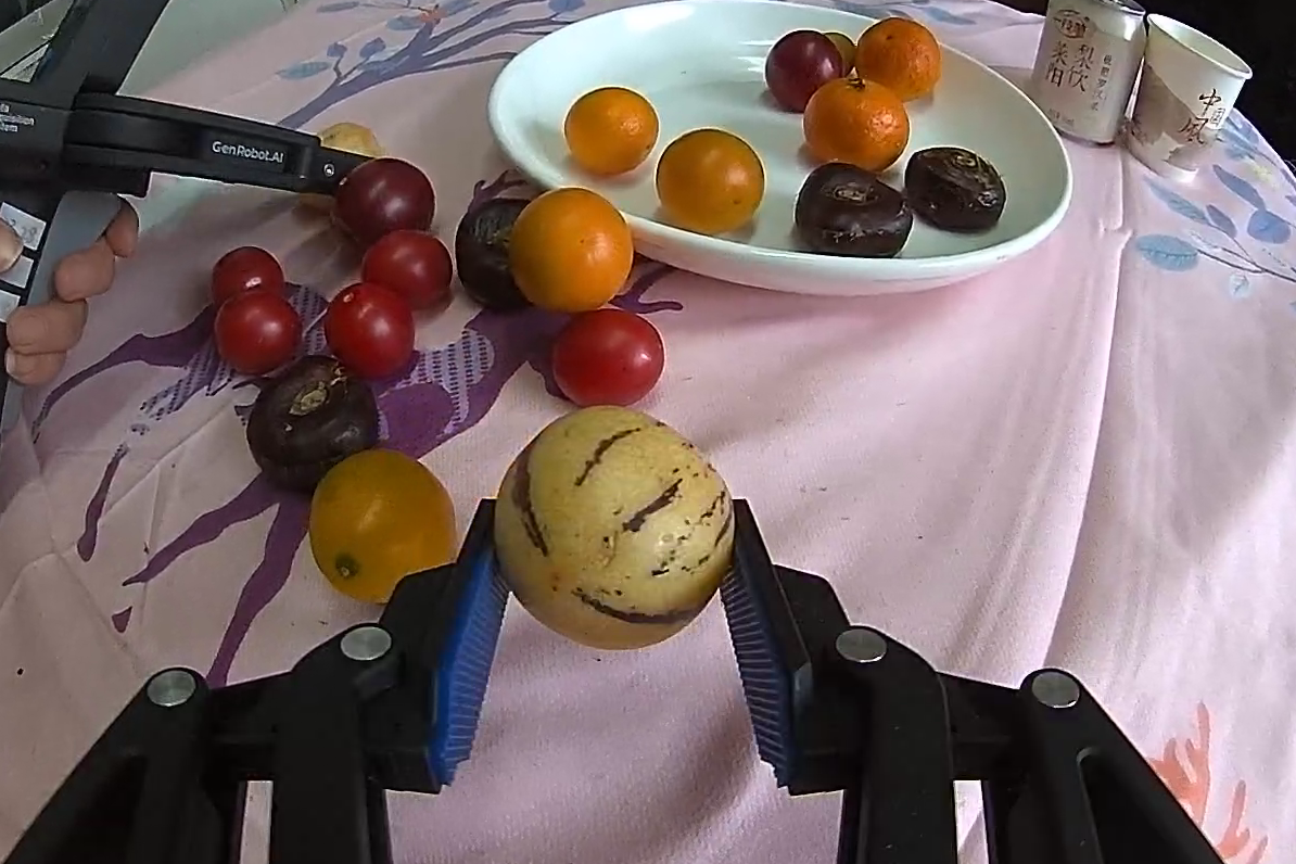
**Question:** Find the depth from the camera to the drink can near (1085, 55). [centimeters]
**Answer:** 27.5

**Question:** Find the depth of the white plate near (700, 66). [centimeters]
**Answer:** 34.2

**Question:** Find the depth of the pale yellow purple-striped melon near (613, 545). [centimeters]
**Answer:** 9.5

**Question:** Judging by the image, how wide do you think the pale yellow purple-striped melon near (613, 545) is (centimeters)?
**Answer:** 3.8

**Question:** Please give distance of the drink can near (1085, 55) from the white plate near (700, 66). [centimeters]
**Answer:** 22.3

